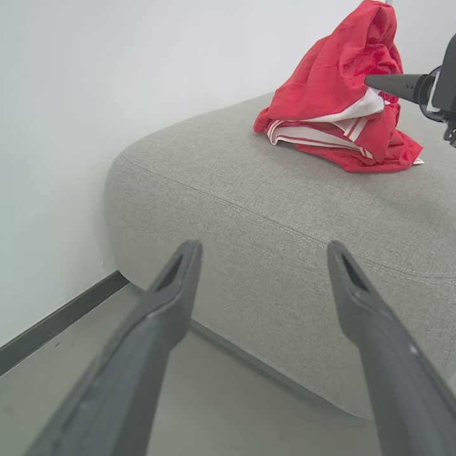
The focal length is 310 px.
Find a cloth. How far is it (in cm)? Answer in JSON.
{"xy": [329, 114], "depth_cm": 37.4}
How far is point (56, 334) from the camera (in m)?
0.57
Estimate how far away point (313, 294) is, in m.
0.35
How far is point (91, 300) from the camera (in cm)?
62.0
